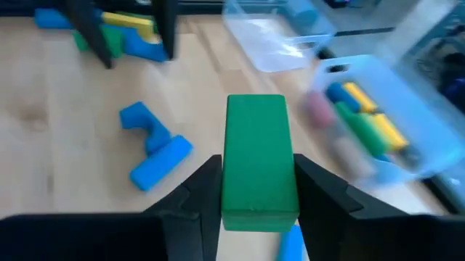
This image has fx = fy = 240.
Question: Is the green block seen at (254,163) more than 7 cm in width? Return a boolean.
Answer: False

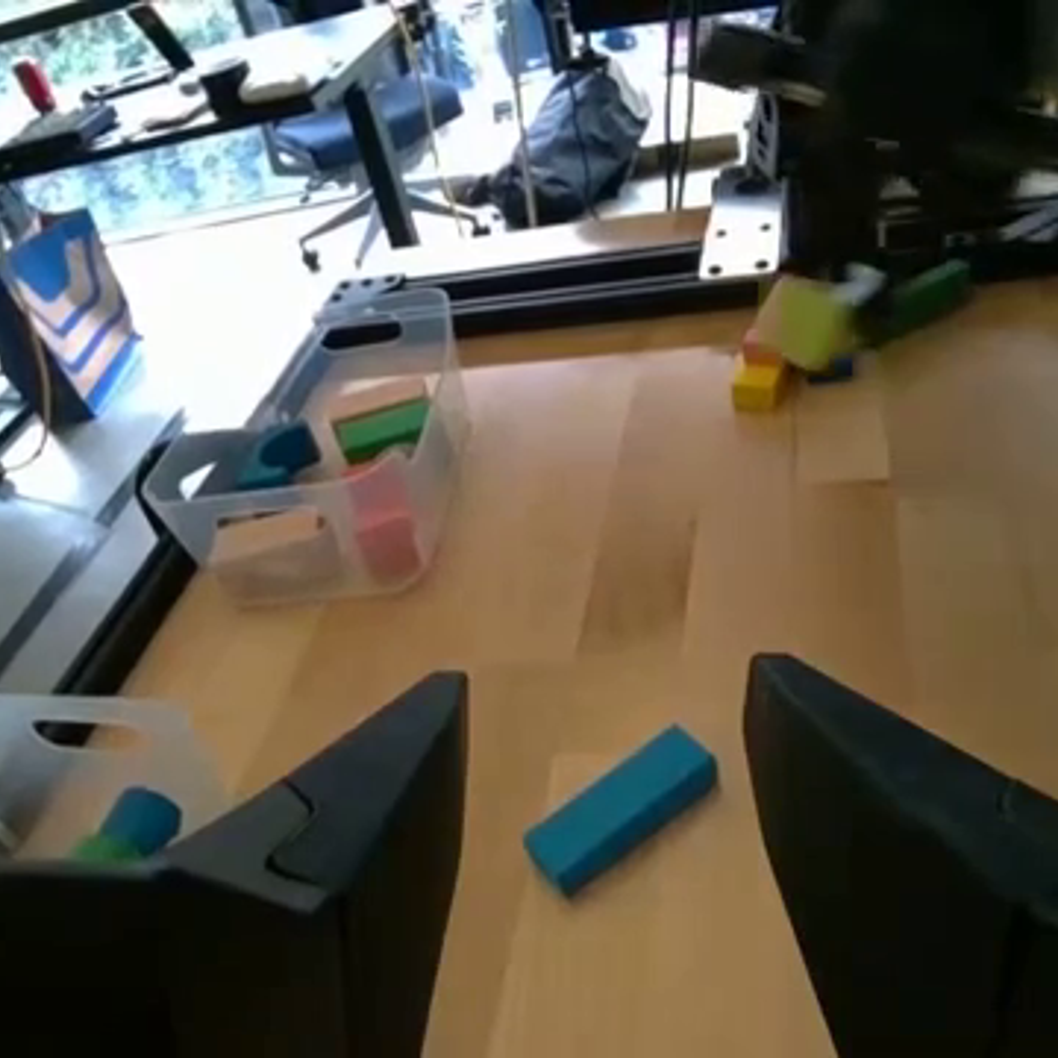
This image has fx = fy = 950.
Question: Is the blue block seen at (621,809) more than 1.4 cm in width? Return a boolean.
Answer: True

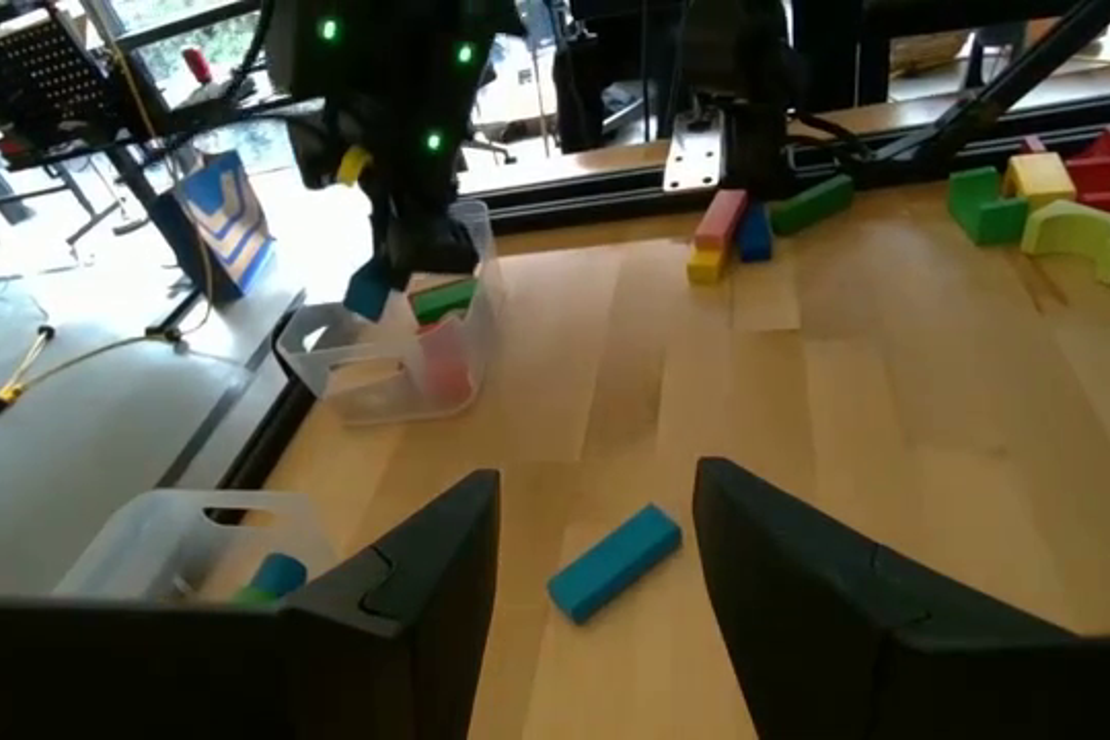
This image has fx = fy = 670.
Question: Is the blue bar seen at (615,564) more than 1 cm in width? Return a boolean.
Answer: True

